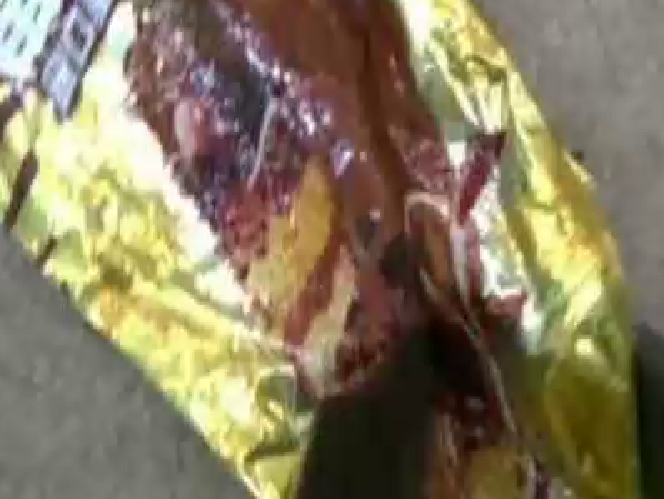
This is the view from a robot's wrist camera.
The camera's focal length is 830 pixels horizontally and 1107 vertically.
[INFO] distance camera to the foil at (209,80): 0.131 meters
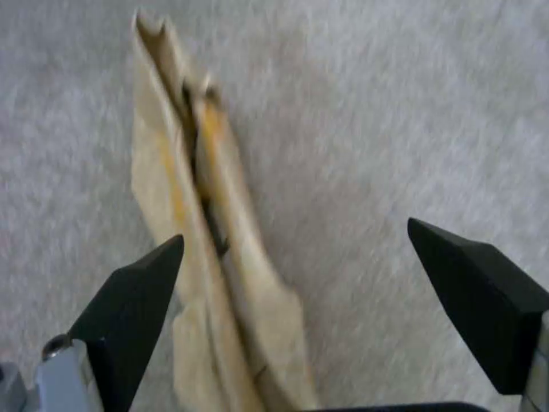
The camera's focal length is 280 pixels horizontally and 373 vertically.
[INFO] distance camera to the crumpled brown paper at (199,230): 0.142 meters
